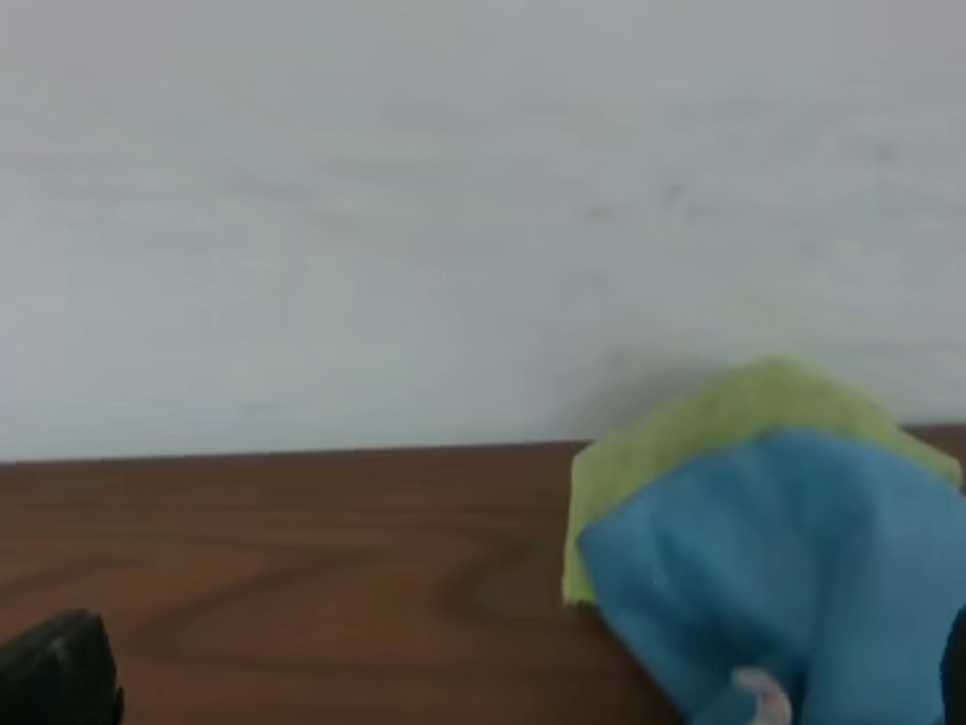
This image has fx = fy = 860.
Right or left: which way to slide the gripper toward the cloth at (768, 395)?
Looks like right.

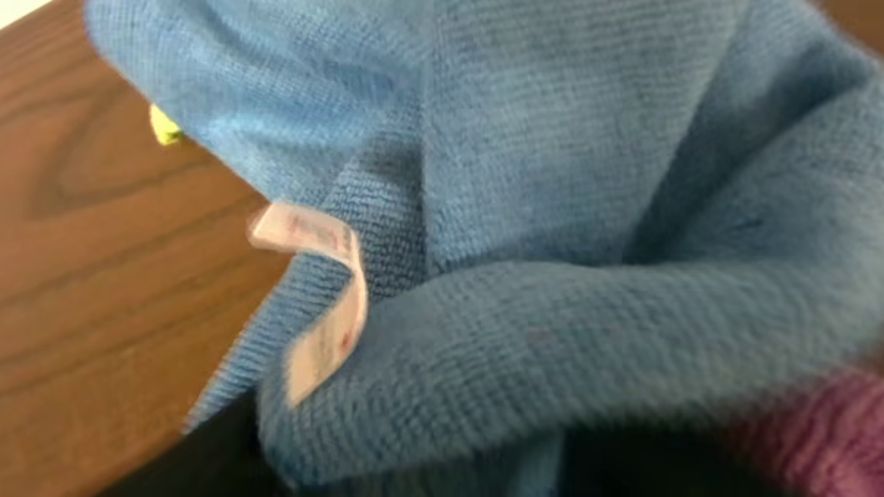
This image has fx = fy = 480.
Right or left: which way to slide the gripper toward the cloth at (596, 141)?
Looks like right.

